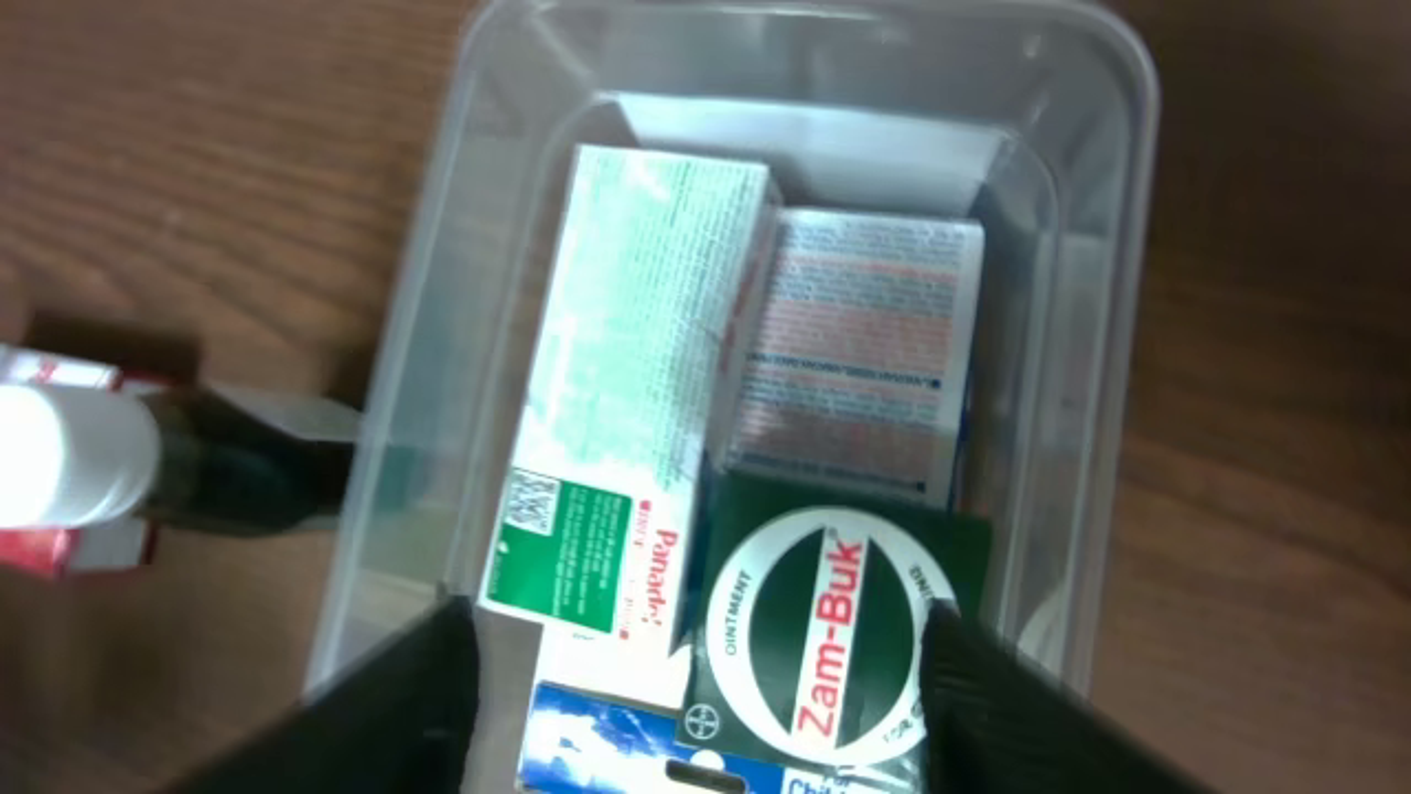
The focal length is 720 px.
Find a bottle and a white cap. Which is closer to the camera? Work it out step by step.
Bottle: at (188, 455), depth ≈ 16.2 cm
White cap: at (80, 440), depth ≈ 13.9 cm
Compare the depths: 13.9 < 16.2
Closer to the camera: white cap
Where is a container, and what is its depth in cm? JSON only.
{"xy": [942, 109], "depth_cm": 14.9}
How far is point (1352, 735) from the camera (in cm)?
18.3
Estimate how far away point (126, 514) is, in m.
0.153
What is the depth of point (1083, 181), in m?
0.149
